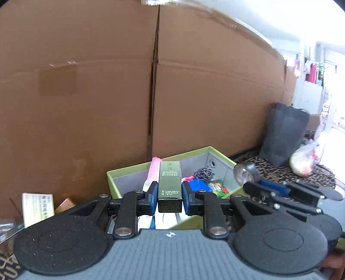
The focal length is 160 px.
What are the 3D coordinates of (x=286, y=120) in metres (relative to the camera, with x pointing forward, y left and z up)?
(0.476, -0.434, 0.092)

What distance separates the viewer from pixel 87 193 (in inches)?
11.75

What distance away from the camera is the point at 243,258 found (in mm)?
41

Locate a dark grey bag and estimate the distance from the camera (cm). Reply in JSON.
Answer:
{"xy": [282, 135], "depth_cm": 49.4}

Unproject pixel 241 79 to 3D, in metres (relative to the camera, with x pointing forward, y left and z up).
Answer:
(0.410, -0.212, 0.197)

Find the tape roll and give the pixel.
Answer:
(245, 173)

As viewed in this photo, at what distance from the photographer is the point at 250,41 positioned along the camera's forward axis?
1.211 feet

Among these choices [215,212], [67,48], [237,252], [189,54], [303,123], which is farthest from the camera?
[303,123]

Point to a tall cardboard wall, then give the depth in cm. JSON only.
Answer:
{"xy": [86, 96], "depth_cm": 23.0}

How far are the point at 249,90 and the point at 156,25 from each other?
1.170 feet

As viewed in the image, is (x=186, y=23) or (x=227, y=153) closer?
(x=186, y=23)

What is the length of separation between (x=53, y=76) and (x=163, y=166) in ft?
0.719

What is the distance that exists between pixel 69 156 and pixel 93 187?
89 millimetres

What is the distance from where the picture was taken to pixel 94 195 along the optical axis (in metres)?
0.309

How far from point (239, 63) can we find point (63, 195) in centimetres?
54.3

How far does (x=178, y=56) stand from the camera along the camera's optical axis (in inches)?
11.18

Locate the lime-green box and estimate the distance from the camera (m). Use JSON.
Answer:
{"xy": [129, 169], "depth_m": 0.302}

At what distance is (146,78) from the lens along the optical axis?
0.278 meters

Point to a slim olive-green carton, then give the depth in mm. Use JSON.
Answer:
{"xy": [169, 180], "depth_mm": 127}

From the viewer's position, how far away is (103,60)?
220mm

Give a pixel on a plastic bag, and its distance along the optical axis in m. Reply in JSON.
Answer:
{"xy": [304, 159], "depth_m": 0.441}

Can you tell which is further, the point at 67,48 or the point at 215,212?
the point at 67,48

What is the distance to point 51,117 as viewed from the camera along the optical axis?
0.674 ft
